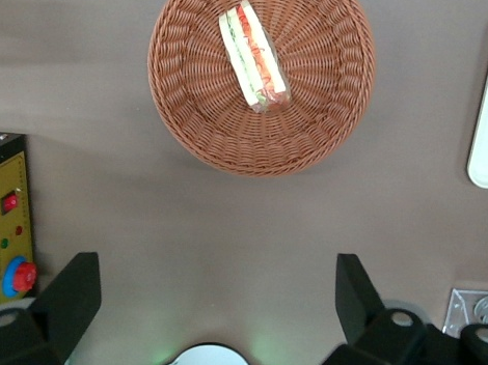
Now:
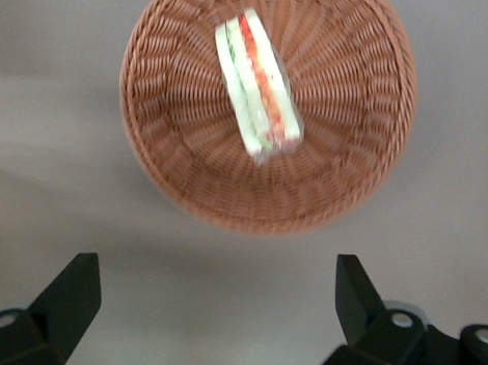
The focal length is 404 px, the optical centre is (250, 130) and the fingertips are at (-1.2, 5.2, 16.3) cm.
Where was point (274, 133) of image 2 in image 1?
[267, 89]
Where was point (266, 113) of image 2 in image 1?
[260, 76]
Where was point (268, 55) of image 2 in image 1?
[260, 33]
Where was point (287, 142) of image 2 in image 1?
[276, 95]
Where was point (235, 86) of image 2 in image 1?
[236, 58]
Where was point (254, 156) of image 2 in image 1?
[253, 107]
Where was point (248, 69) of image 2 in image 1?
[245, 45]
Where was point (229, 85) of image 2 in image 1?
[232, 58]
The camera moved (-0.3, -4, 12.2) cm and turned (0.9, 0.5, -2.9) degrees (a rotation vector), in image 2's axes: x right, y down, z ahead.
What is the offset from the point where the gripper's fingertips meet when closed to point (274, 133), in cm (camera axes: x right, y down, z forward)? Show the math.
In image 1: (267, 89)
Lens distortion: small
With the camera's turn undone = (267, 89) rotated by (-0.9, -0.5, 2.9) degrees = (265, 96)
Parallax in y = 96 - 133 = -37 px
Pixels from centre = 96 - 130 = -34 px
Depth = (focal length * move down - pixels from centre * move ahead) / parallax = (404 * (-4) - (-34) * 12.2) / (-37) = (-1616 - (-414.8)) / (-37) = -1201.2 / (-37) = 32.5 cm
Right of the camera = (x - centre x) * depth / focal length = (274 - 250) * 32.5 / 404 = 1.9 cm
Down from the camera = (y - centre y) * depth / focal length = (133 - 130) * 32.5 / 404 = 0.2 cm
Offset = (right, down, depth) - fingertips = (1.9, 0.2, 32.5) - (-1.2, 5.2, 16.3) = (3.1, -5.0, 16.2) cm
If I closed now, would that point be between the fingertips? no
